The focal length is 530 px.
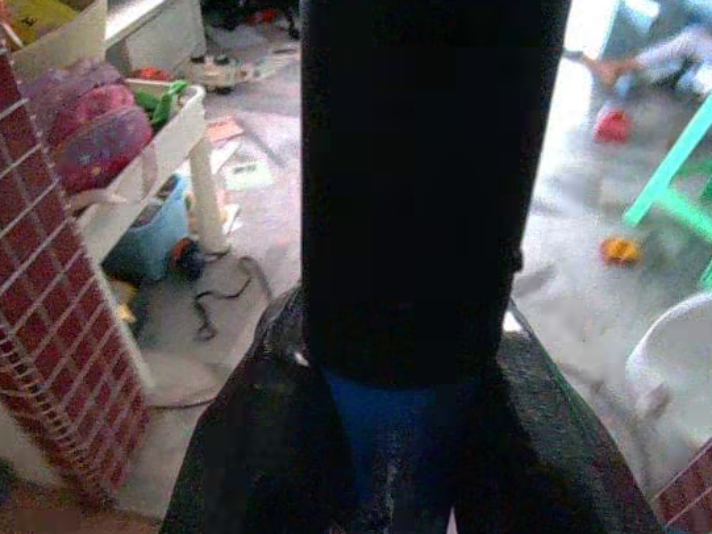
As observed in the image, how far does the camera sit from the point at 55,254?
1.986ft

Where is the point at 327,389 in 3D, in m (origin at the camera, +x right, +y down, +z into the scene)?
(-0.004, 0.015, 0.067)

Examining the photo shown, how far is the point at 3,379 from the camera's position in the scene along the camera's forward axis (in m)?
0.586

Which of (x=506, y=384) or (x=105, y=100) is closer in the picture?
(x=506, y=384)

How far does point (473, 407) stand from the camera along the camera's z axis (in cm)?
7.0

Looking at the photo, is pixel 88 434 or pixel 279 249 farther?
pixel 279 249

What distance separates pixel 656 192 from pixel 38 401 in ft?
4.397

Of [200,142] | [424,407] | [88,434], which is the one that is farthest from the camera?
[200,142]

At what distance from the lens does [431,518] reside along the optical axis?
0.079 m

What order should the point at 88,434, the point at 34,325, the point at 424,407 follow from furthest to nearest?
1. the point at 88,434
2. the point at 34,325
3. the point at 424,407

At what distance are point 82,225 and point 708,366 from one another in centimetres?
109.3

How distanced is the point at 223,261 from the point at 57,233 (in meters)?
0.643

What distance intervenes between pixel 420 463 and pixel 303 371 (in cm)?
2.0

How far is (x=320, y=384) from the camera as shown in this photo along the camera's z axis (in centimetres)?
6.7

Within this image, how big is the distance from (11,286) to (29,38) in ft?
1.963

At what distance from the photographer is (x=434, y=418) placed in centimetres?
6.7

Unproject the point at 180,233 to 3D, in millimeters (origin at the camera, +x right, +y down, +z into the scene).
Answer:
(-403, -77, 1213)

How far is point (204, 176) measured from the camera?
1.112 meters

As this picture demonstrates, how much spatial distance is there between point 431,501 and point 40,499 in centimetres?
98.1

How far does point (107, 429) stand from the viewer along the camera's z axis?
77.6cm

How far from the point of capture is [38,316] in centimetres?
58.8

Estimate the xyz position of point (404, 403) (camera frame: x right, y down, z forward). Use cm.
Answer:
(0.6, 1.6, 6.4)

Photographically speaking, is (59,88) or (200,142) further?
(200,142)
